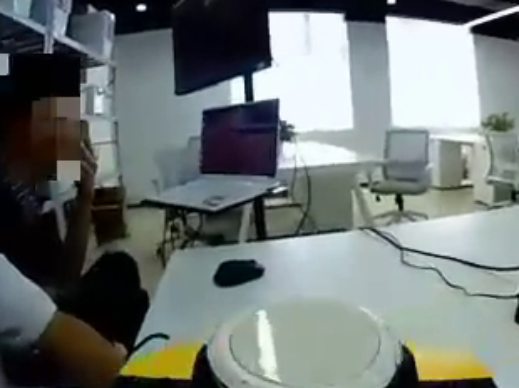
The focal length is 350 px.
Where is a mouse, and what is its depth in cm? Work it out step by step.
Position in the image: (235, 271)
Endpoints: (215, 273), (263, 273)
Apparent size = 263 − 215 = 48 px
True size ≈ 9.2 cm
Distance from the camera = focal length × true size ÷ apparent size = 350 × 9.2 ÷ 48 = 67.1 cm
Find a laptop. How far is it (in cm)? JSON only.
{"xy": [238, 134], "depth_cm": 106.4}
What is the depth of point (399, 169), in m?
3.256
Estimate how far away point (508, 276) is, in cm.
55.7
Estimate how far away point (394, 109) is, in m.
4.993
